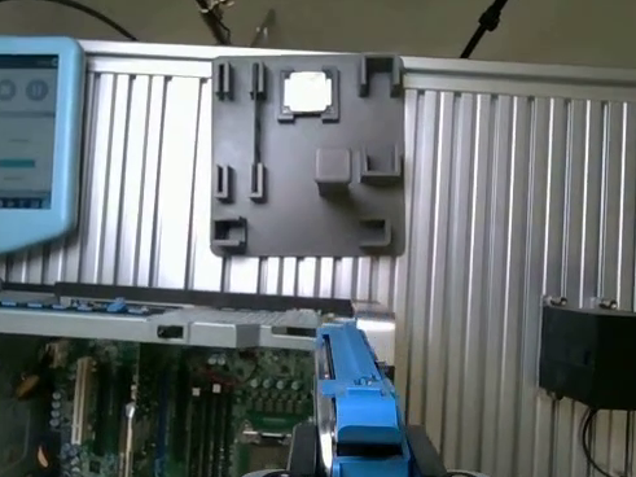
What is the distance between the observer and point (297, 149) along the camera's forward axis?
54.9cm

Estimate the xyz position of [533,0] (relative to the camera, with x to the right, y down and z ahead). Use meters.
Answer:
(0.605, -0.668, 1.432)

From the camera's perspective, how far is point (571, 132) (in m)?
0.552

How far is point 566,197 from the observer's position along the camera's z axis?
547 mm

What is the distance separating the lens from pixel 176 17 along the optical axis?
57.12 inches

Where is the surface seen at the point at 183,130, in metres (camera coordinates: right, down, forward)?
(-0.148, -0.118, 0.562)

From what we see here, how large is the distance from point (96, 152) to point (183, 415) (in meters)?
0.299

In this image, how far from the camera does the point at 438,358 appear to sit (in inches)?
21.13

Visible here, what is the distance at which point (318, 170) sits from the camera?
0.409 meters

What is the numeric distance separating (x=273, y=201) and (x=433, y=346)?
229 mm

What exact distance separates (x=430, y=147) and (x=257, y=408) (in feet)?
1.086

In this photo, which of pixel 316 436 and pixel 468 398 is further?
pixel 468 398

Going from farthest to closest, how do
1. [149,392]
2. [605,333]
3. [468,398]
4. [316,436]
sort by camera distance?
1. [468,398]
2. [149,392]
3. [605,333]
4. [316,436]

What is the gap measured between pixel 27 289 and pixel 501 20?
1.383m

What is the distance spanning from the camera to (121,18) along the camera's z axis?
1456 mm

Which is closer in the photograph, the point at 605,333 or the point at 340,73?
the point at 605,333

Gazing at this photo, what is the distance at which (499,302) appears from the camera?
0.539 metres

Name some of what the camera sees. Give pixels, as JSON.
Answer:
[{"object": "disk", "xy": [354, 383]}]
